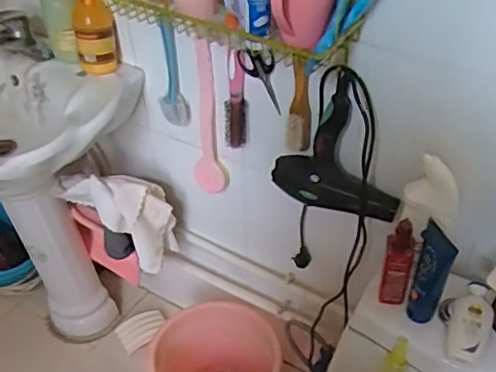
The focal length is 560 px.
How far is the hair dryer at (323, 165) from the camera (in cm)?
96.6
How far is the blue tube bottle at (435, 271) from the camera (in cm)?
88.5
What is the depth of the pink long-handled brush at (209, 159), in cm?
108.8
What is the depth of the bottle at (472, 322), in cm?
90.2
